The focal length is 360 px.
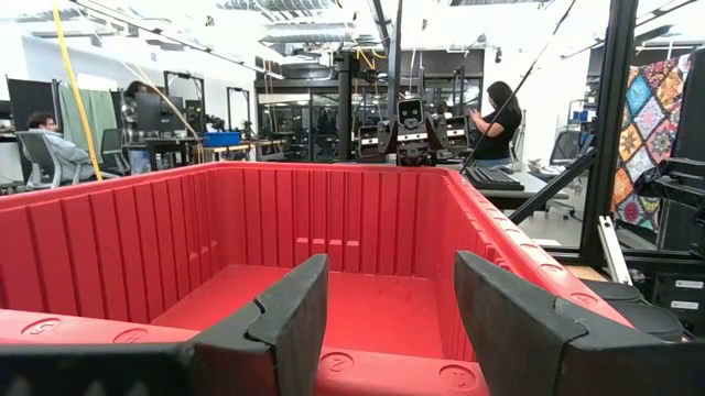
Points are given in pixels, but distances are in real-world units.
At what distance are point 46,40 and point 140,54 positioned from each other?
1.120m

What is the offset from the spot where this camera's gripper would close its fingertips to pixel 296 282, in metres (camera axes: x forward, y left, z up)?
(-0.028, 0.023, 0.001)

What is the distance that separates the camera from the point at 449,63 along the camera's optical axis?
17.424ft

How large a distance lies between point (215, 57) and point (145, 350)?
6.419 m

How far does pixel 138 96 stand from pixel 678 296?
4902 millimetres

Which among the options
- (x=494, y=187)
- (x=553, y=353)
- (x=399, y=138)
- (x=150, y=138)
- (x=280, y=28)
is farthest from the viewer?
(x=280, y=28)

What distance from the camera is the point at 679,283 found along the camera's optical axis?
73.5cm

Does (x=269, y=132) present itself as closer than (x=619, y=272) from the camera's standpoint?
No

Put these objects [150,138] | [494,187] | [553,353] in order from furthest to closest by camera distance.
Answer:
1. [150,138]
2. [494,187]
3. [553,353]

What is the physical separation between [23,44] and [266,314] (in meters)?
6.769

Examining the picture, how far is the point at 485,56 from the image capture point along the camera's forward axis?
203.93 inches

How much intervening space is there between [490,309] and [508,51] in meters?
5.931

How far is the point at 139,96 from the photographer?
4154 millimetres

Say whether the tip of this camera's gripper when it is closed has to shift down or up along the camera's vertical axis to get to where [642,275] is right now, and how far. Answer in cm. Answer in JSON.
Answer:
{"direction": "down", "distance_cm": 14.2}

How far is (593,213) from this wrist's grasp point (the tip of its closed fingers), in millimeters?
730

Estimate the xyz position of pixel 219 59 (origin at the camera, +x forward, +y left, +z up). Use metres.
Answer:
(5.636, 2.155, 2.254)

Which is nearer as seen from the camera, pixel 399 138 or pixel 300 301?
pixel 300 301

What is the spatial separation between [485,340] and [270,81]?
6.192 metres

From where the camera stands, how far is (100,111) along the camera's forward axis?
177.14 inches

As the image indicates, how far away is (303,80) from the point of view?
5.793 metres

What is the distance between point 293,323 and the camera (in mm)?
68

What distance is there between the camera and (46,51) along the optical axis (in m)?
4.865

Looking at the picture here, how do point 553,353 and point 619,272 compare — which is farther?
point 619,272

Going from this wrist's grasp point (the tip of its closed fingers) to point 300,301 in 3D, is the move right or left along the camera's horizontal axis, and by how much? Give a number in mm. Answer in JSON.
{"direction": "left", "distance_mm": 21}

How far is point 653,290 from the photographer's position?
0.753 m

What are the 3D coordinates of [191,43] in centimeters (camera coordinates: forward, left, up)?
(533.4, 247.5, 238.7)

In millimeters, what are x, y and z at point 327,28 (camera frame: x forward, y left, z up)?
(5630, 438, 2755)
